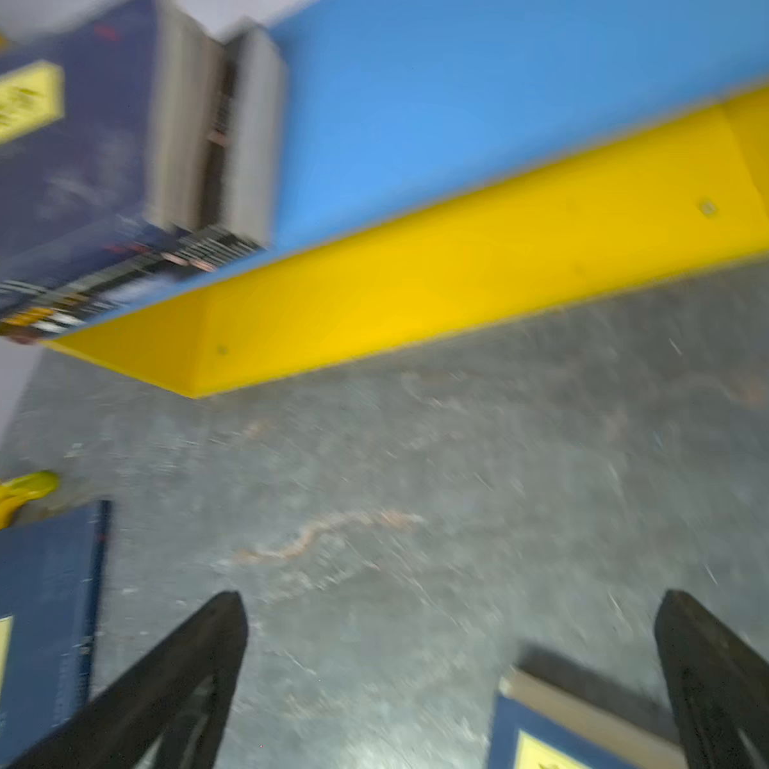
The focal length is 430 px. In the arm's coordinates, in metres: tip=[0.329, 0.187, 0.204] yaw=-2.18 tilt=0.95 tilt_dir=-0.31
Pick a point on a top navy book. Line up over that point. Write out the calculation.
Top navy book: at (39, 121)
Spot straight below the gripper: (567, 589)
Error right in the picture ~ -0.239 m
Error up in the picture ~ 0.233 m
Picture right, in the arm's axes = (cos(yaw), sin(yaw)) = (cos(-2.18), sin(-2.18)) = (-0.572, -0.820)
Picture up, in the arm's axes = (-sin(yaw), cos(yaw)) = (0.820, -0.572)
Move = error right * picture right + error up * picture up = -0.239 * (-0.572, -0.820) + 0.233 * (0.820, -0.572) = (0.328, 0.063) m
New position = tip + move = (0.329, 0.187) + (0.328, 0.063) = (0.657, 0.250) m
Distance to move = sqrt(0.328**2 + 0.063**2) = 0.334 m
Lined up already (within 0.02 m)? 0.334 >= 0.02, so no
